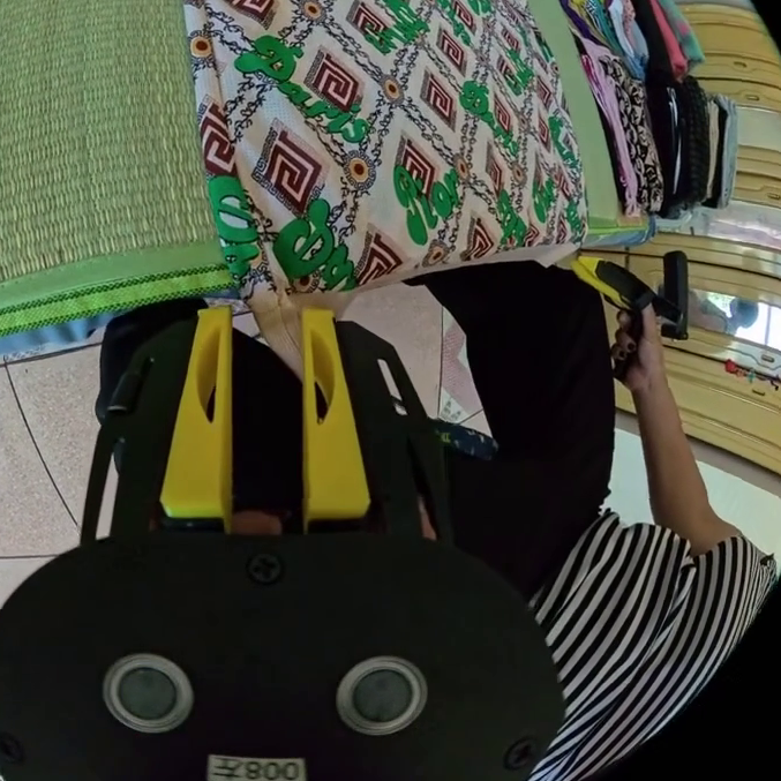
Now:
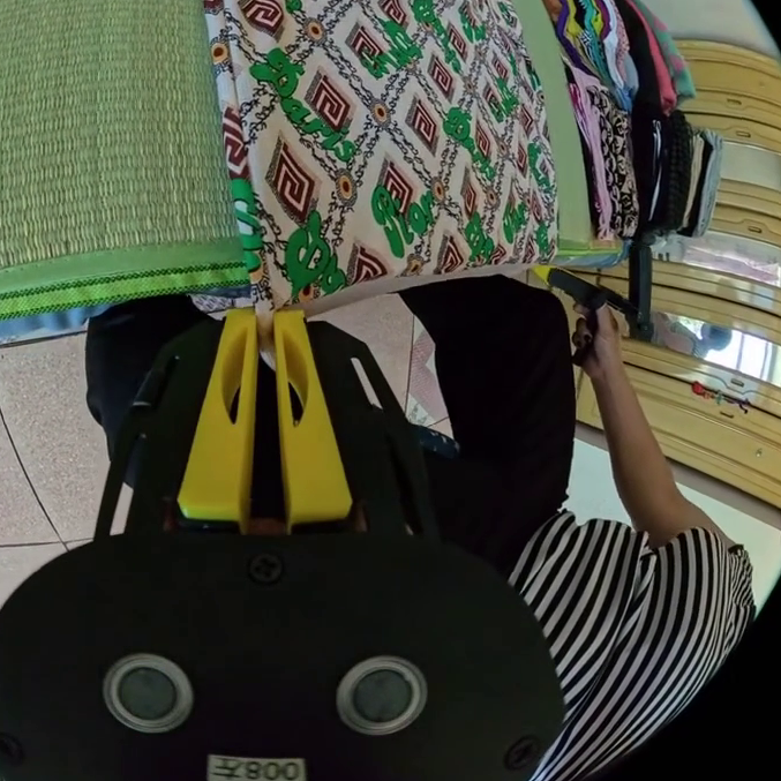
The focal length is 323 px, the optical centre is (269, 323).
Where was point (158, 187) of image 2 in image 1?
[154, 185]
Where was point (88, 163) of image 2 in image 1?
[78, 166]
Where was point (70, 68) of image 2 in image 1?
[55, 71]
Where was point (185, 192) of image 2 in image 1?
[183, 188]
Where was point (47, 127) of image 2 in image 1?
[35, 133]
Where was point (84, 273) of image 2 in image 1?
[81, 283]
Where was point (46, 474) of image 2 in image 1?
[75, 485]
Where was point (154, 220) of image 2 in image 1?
[150, 221]
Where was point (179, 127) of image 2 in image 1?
[172, 120]
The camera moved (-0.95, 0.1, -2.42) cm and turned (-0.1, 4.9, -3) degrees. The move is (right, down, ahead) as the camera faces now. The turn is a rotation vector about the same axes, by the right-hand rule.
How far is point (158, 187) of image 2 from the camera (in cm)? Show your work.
Same point in image 1: (154, 185)
Lens distortion: too large to triangulate
Estimated depth: about 21.8 cm
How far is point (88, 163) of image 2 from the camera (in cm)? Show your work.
Same point in image 1: (78, 166)
Lens distortion: too large to triangulate
Estimated depth: about 19.6 cm
